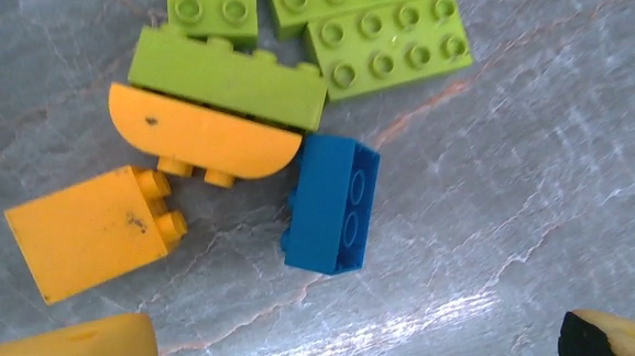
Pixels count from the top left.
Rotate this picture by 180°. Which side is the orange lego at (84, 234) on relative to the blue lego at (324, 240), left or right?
Right
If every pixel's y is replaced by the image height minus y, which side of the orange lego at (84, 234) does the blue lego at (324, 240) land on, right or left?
Right
